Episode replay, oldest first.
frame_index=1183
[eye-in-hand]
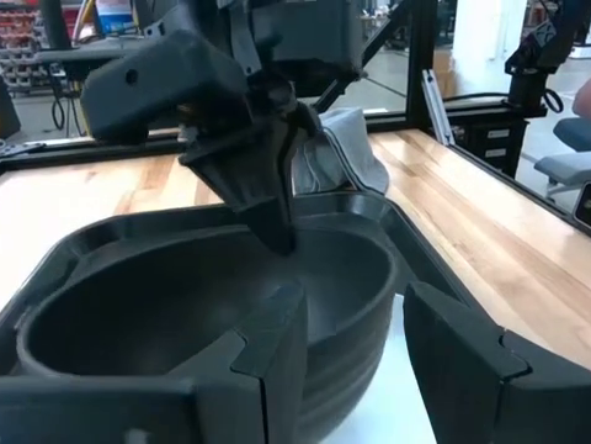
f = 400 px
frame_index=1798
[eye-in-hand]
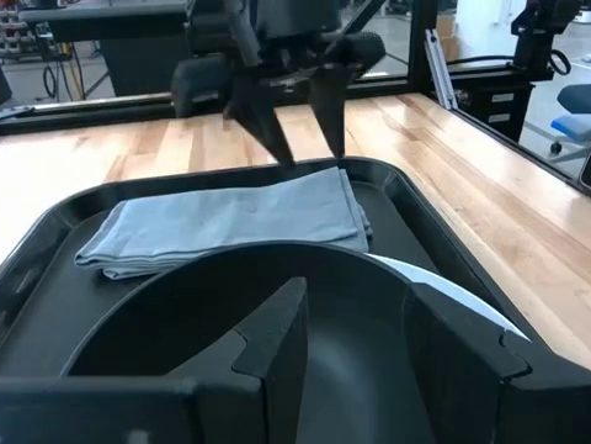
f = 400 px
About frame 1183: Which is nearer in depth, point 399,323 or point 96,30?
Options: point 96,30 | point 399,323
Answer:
point 399,323
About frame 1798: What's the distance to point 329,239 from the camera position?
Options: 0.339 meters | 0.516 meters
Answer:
0.339 meters
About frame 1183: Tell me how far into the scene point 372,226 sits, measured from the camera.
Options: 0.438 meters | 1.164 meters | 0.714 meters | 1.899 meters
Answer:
0.438 meters
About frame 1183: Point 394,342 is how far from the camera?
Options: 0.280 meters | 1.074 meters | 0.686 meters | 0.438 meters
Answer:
0.280 meters
